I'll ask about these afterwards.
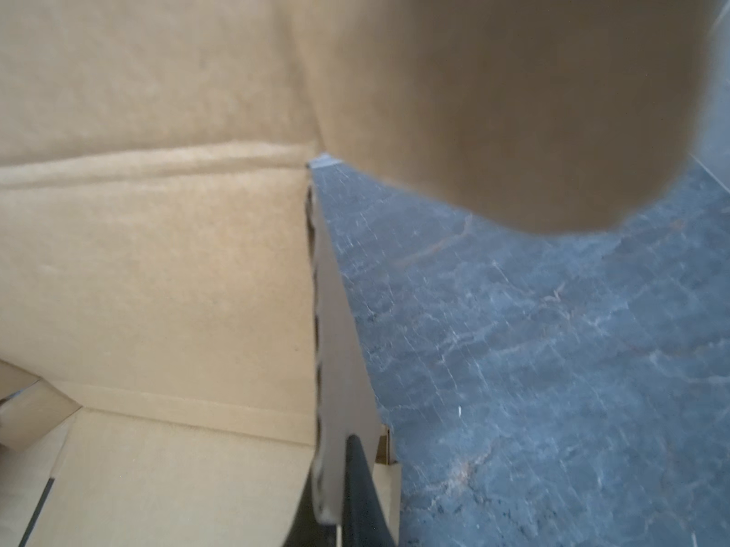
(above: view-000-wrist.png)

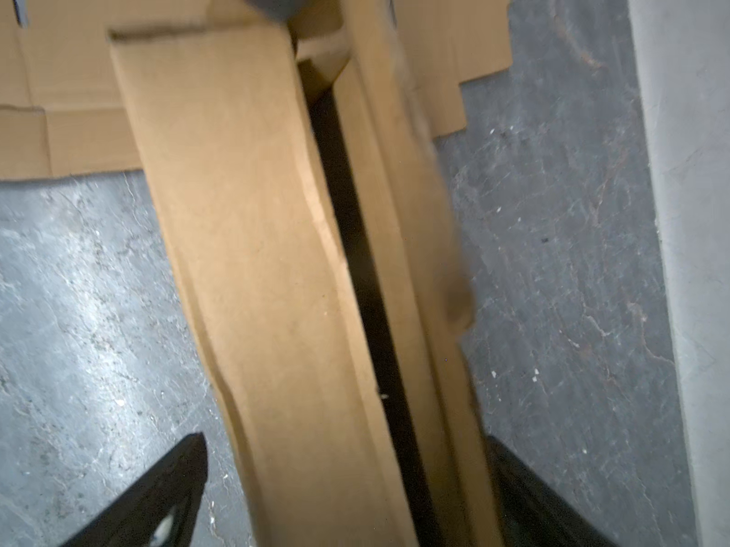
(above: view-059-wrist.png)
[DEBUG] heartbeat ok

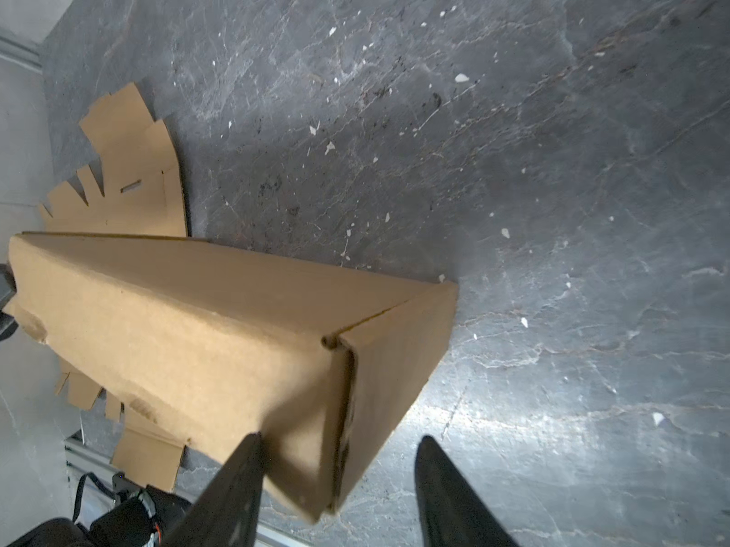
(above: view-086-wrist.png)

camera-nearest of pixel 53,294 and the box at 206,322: box at 206,322
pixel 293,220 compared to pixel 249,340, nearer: pixel 249,340
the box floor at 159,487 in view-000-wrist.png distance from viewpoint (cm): 21.7
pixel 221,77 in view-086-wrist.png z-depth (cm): 32.1
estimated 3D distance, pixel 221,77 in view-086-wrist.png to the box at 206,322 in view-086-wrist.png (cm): 32.9
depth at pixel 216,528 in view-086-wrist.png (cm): 5.8
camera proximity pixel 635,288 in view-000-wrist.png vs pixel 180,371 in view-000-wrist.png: pixel 180,371 in view-000-wrist.png
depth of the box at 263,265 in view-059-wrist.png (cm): 8.6
